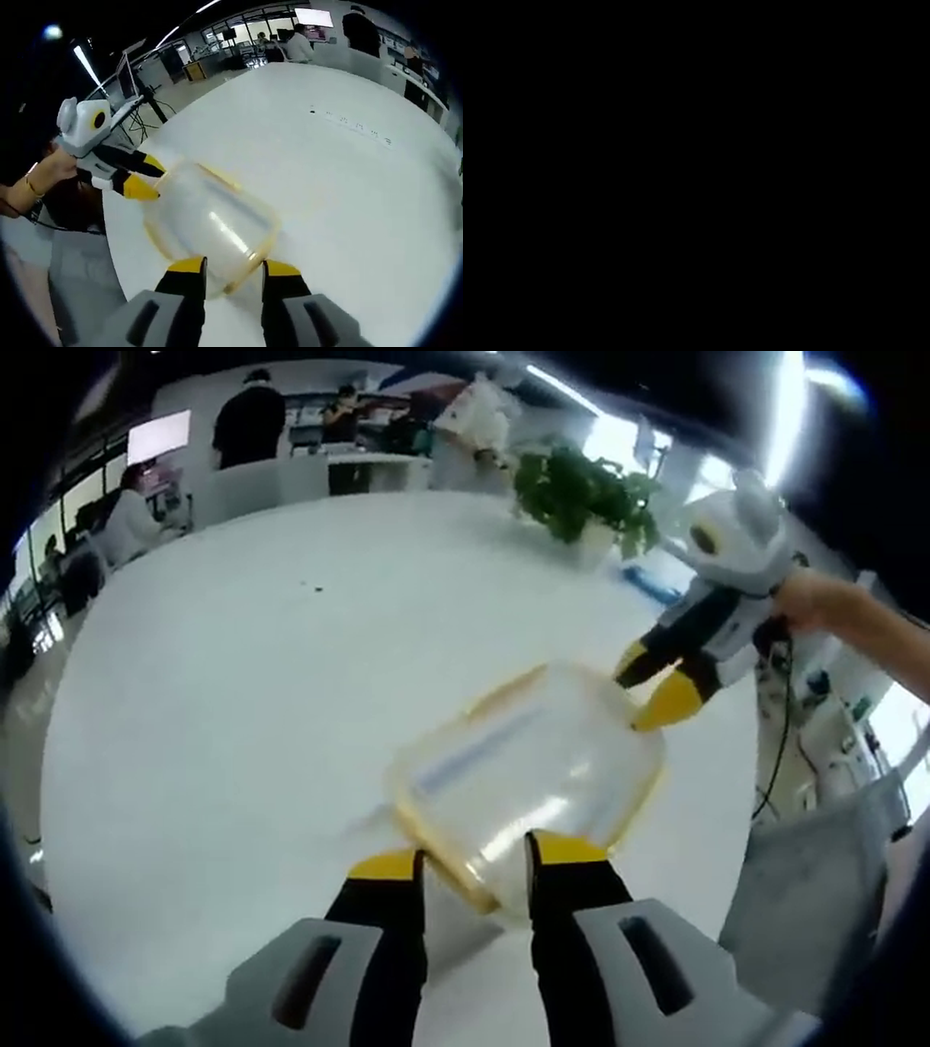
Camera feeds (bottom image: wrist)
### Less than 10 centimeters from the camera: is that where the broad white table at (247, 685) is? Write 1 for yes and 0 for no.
0

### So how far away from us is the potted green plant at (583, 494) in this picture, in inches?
19.1

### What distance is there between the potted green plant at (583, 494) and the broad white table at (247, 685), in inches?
25.0

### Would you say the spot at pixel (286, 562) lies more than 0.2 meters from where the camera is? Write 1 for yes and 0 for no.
1

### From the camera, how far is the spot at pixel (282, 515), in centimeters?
56.8

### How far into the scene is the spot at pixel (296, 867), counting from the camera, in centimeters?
15.1

